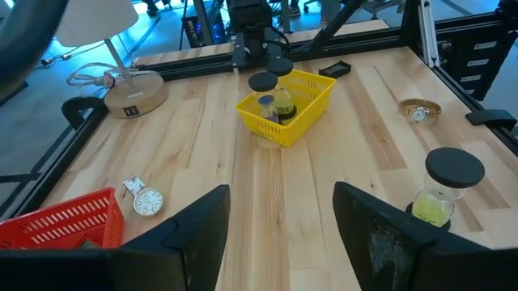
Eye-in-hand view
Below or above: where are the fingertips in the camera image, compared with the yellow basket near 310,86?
below
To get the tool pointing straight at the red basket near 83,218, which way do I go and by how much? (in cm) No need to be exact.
26 left and 16 down
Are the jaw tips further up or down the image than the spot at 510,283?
up
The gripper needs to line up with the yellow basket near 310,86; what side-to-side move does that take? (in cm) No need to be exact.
8 right
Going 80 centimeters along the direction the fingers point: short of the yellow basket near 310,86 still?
no
